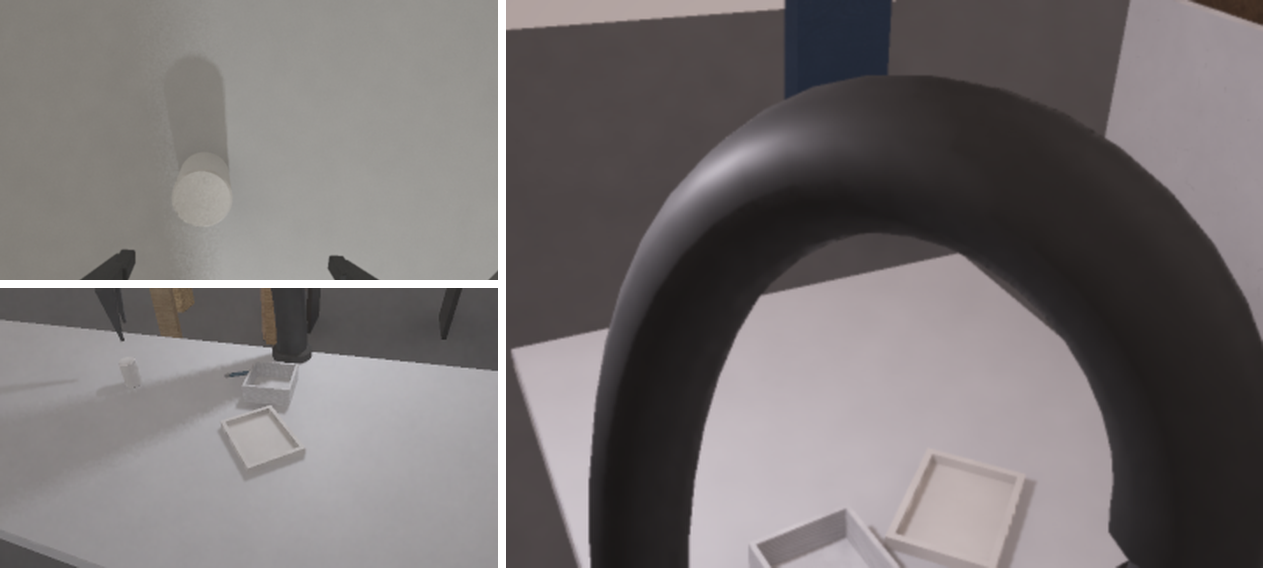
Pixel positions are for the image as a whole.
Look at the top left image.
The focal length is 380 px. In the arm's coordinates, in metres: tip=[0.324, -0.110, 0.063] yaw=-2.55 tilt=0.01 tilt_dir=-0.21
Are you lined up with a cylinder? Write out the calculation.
Cylinder: pixel (203, 190)
Where the gripper would land: (225, 189)
Error right in the image: about -0.014 m
Error up in the image: about 0.014 m
Image right, in the arm's axes = (cos(yaw), sin(yaw)) = (cos(-2.55), sin(-2.55)) = (-0.830, -0.558)
Image up, in the arm's axes = (-sin(yaw), cos(yaw)) = (0.558, -0.830)
Move = error right * image right + error up * image up = -0.014 * (-0.830, -0.558) + 0.014 * (0.558, -0.830) = (0.019, -0.004) m
Goal = tip + move = (0.324, -0.110) + (0.019, -0.004) = (0.343, -0.114) m
Length of the move = sqrt(0.019^2 + (-0.004)^2) = 0.019 m
Lined up (within 0.02 m)? 0.019 < 0.02, so yes
